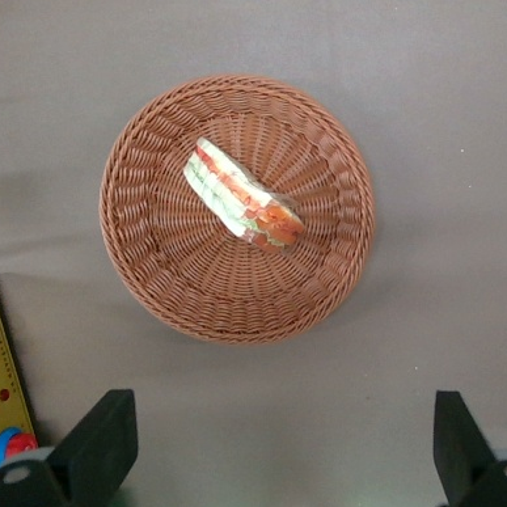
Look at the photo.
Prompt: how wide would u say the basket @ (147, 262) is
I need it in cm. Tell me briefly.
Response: Approximately 29.3cm.

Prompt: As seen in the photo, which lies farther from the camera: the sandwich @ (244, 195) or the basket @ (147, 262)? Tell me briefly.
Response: Looks like the basket.

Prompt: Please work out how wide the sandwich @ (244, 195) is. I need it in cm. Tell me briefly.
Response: It's about 5.0cm across.

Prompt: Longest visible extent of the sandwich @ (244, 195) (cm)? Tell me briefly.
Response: Roughly 15.0cm at its longest.

